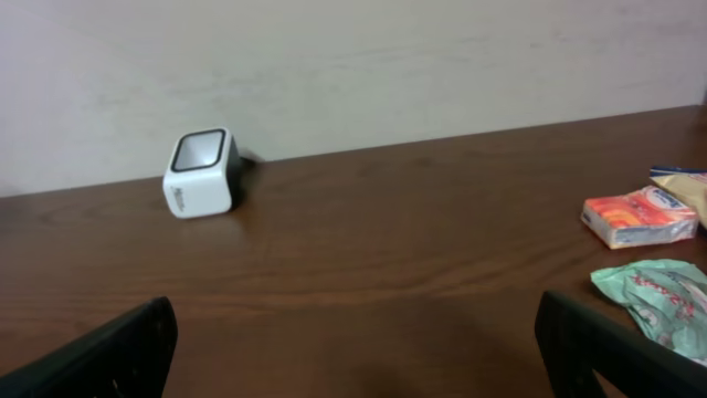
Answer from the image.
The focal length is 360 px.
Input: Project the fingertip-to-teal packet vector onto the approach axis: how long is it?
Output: Approx. 13.7 centimetres.
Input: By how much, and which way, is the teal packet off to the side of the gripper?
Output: Right: 22.1 centimetres.
